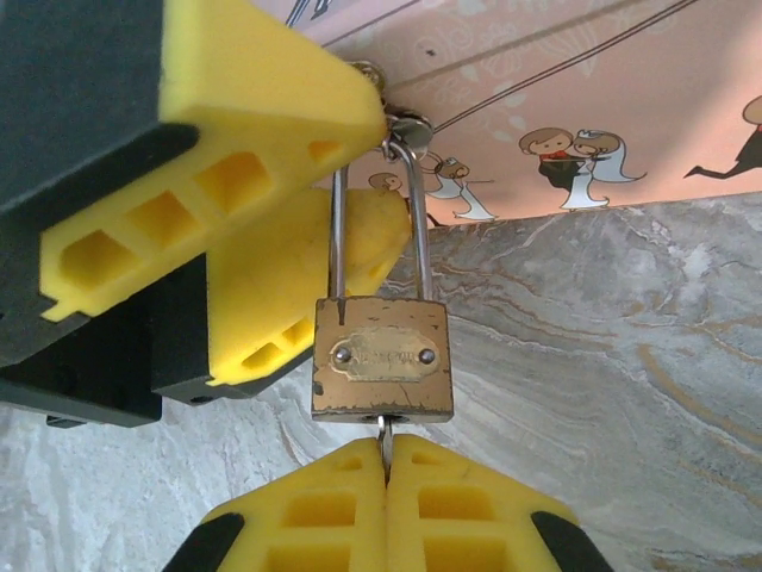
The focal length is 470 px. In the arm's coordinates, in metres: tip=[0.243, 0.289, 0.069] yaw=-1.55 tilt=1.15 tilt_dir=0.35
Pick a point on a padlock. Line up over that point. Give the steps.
Padlock: pixel (382, 348)
Where the gripper would land: (498, 498)
Gap right in the picture ≈ 0.009 m (as if seen from straight overhead; perspective puts the point's pixel left of the landing spot)
Gap up in the picture ≈ 0.017 m
Picture right, in the arm's axes = (cos(yaw), sin(yaw)) = (cos(-1.55), sin(-1.55)) = (0.021, -1.000)
Picture up, in the arm's axes = (-sin(yaw), cos(yaw)) = (1.000, 0.021)
Move = gap right · picture right + gap up · picture up = 0.009 · (0.021, -1.000) + 0.017 · (1.000, 0.021) = (0.017, -0.009) m
Goal = tip + move = (0.243, 0.289) + (0.017, -0.009) = (0.260, 0.280) m
Length of the move = √(0.017² + (-0.009)²) = 0.019 m
Lined up already (within 0.02 m)? 0.019 < 0.02, so yes
